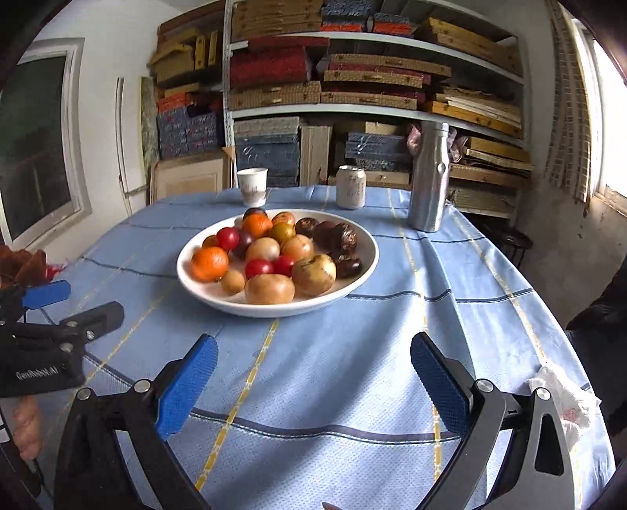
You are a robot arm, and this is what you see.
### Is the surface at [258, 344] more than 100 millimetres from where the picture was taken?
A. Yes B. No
A.

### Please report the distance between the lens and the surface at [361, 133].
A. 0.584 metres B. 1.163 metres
B.

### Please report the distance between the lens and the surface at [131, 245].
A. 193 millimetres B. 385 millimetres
B.

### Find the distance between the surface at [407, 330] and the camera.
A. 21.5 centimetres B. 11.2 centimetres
A.

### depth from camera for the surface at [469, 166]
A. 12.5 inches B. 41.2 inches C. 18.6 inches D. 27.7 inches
B.

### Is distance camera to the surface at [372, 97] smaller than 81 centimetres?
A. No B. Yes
A.

